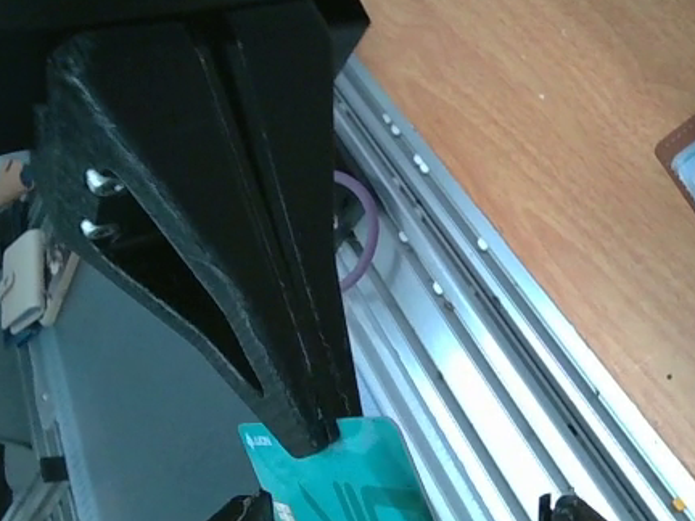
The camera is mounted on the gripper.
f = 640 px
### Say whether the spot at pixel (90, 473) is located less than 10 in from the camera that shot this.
No

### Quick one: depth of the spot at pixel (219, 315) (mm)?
Around 134 mm

